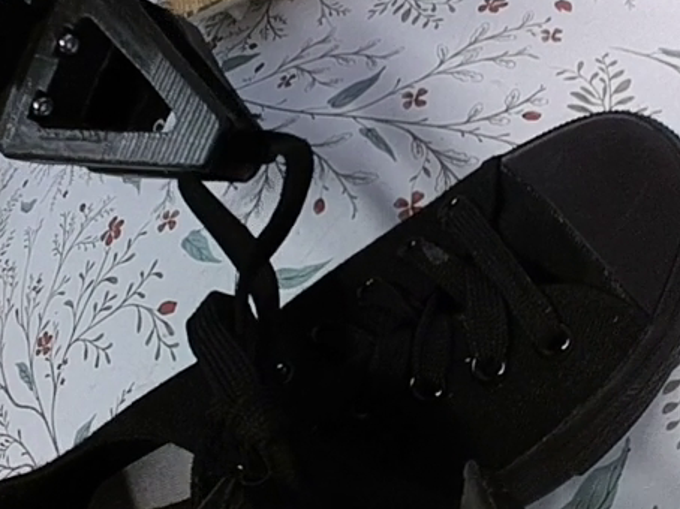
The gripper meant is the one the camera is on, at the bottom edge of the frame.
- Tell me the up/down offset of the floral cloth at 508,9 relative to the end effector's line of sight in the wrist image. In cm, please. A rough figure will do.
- 9 cm up
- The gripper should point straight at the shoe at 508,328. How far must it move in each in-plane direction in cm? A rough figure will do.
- 4 cm to the right; 2 cm up
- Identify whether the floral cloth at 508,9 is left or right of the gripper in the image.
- Right
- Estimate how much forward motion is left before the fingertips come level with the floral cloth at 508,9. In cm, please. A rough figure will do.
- 21 cm
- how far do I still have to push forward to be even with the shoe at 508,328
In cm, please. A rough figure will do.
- 3 cm
